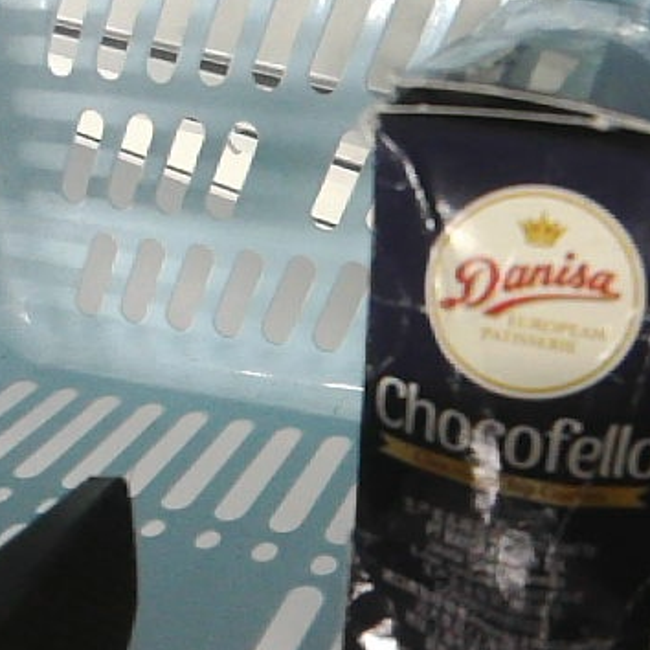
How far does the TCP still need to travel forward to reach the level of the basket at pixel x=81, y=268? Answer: approx. 0.197 m
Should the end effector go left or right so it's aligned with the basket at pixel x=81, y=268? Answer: left
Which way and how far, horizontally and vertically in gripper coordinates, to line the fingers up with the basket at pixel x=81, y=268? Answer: left 0.104 m / down 0.028 m
